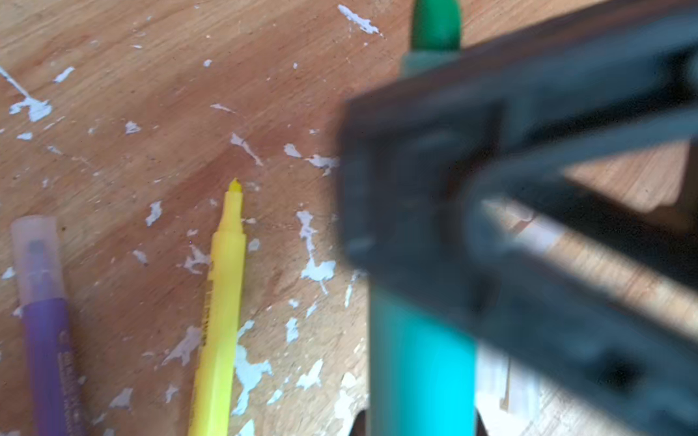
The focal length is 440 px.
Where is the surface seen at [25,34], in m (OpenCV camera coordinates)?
(-0.165, -0.090, 0.246)

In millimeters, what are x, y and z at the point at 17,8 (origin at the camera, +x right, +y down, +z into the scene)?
(-171, -104, 249)

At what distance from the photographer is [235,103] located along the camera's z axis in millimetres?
248

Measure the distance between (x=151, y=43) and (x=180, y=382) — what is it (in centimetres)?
16.6

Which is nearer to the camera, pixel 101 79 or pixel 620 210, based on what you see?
pixel 620 210

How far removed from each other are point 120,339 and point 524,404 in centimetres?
19.9

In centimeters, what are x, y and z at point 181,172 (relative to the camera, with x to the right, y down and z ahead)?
(-8.3, -2.3, 23.8)

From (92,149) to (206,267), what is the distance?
3.14 inches

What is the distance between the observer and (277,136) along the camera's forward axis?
0.808 ft

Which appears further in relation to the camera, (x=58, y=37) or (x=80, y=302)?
(x=58, y=37)

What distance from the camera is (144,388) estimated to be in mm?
217

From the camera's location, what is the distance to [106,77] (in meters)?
0.245

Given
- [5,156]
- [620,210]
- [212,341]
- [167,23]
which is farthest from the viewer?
[167,23]

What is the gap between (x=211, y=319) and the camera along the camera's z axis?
0.698 feet

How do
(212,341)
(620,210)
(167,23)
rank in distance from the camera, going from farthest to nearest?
(167,23), (212,341), (620,210)

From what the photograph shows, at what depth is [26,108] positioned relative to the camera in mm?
238

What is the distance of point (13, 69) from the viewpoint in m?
0.242

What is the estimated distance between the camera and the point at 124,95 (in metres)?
0.244

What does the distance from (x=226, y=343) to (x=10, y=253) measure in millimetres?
105

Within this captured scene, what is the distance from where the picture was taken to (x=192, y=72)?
250mm

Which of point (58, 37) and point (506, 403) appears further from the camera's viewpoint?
point (58, 37)

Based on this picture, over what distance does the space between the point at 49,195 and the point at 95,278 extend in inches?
1.74

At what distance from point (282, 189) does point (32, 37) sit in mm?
149
